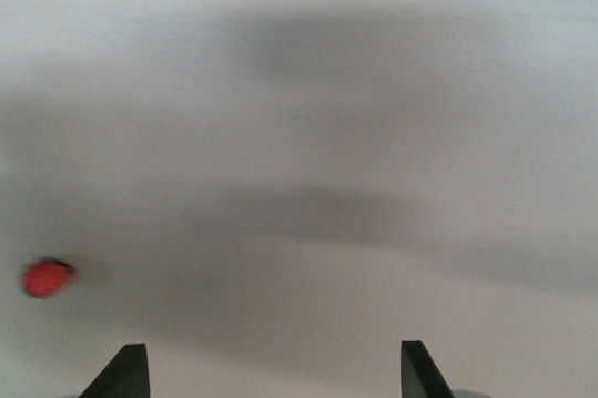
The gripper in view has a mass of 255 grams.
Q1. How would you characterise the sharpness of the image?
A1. The image is rather soft and somewhat blurred.

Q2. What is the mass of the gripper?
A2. The mass of the gripper is 255 grams.

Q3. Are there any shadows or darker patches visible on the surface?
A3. Yes, there are soft darker patches on the surface.

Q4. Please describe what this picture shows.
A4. The picture shows a small red object resembling a strawberry at the left of a plain, pale grey surface, with two dark gripper fingers at the bottom edge.

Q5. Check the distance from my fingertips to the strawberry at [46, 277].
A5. around 26.8 cm

